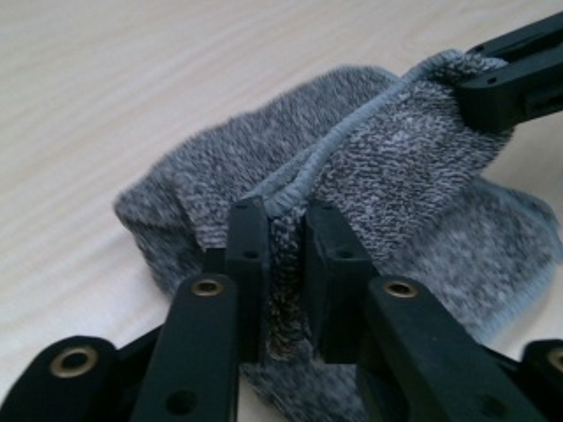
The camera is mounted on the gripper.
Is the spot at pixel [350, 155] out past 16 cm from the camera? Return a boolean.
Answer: false
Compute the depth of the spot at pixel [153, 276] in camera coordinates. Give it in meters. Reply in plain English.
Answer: From the lens, the spot at pixel [153, 276] is about 0.15 m away.
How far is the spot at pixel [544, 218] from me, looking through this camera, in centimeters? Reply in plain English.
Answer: From the viewpoint of this photo, the spot at pixel [544, 218] is 18 cm away.
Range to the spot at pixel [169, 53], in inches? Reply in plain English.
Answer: The estimated depth of the spot at pixel [169, 53] from the camera is 10 in.
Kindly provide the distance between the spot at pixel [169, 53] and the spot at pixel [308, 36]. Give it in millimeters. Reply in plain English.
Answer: In the real scene, the spot at pixel [169, 53] and the spot at pixel [308, 36] are separated by 101 mm, point to point.
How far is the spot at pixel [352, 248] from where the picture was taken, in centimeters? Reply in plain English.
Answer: The estimated depth of the spot at pixel [352, 248] from the camera is 8 cm.
